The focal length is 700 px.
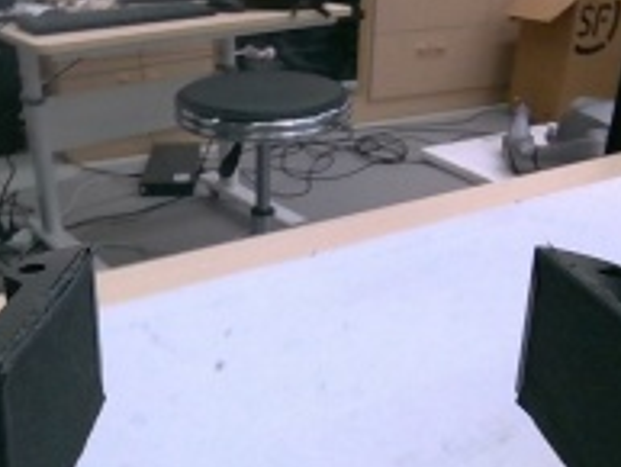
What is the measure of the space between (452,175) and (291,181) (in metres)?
0.56

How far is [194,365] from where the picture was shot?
38.1 centimetres

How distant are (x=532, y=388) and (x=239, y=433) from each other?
0.820 ft

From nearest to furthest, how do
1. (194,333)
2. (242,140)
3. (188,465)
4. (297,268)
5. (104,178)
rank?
(188,465) < (194,333) < (297,268) < (242,140) < (104,178)

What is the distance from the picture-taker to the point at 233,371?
376 millimetres

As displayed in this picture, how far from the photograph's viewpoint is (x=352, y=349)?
400 mm

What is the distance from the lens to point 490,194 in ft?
2.14

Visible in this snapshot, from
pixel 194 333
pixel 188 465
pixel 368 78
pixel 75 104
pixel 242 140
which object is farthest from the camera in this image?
pixel 368 78

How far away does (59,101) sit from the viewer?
1.78 metres

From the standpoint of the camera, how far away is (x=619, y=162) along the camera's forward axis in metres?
0.77

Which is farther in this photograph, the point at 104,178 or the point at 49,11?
the point at 104,178

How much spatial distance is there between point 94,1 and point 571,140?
5.209 feet

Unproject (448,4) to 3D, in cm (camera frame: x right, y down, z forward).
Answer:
(57.6, -96.6, 306.2)

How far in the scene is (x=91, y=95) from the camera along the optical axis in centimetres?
182.3

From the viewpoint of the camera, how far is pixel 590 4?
284.9cm

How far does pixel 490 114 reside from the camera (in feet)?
10.55

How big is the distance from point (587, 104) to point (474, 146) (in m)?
0.44

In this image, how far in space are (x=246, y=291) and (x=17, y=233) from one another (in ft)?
5.62

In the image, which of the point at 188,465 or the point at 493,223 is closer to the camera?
the point at 188,465

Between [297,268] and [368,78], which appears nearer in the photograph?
[297,268]

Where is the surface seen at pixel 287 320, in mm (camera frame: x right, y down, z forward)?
(-15, 53, 426)

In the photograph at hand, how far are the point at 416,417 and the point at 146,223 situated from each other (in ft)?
6.00

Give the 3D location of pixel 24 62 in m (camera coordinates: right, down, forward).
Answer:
(-0.712, -0.424, 1.688)
